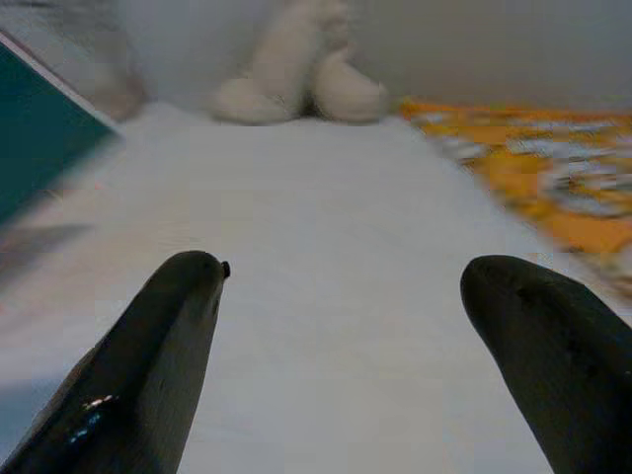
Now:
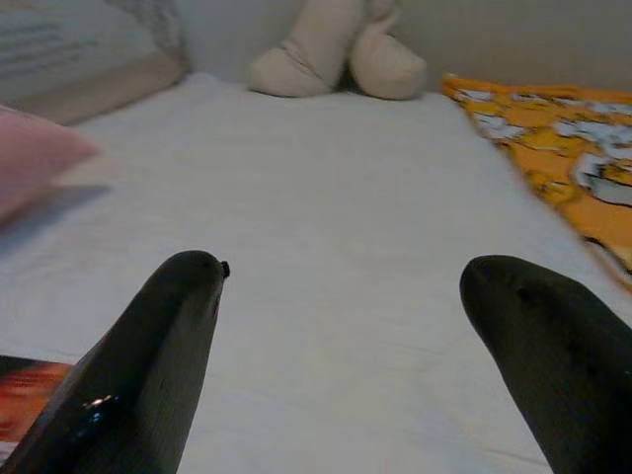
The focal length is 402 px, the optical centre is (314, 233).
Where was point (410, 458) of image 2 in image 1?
out of view
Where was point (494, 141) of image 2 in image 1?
[458, 160]
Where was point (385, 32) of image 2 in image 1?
[343, 60]
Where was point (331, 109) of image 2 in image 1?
[298, 134]
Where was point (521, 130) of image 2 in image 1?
[479, 149]
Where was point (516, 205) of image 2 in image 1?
[493, 219]
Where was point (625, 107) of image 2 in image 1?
[561, 125]
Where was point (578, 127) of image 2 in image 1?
[528, 145]
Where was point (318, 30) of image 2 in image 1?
[279, 59]
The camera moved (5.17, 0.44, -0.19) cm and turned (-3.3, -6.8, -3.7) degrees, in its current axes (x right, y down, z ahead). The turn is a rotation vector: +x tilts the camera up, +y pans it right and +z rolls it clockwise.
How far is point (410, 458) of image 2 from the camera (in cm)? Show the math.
In image 1: out of view, so can't triangulate
Depth ≈ 24.2 cm
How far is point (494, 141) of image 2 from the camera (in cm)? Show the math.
In image 1: (458, 160)
Lens distortion: small
Without the rotation = (458, 160) rotated by (3.3, 6.8, 3.7) degrees = (522, 143)
Disparity in x = 522 - 494 = 28 px
Pixels from centre = 522 - 314 = 208 px
Depth = (focal length * move right - pixels from centre * move ahead) / disparity = (402 * 5.17 - 208 * (-0.19)) / 28 = (2078.34 - (-39.52)) / 28 = 2117.86 / 28 = 75.6 cm
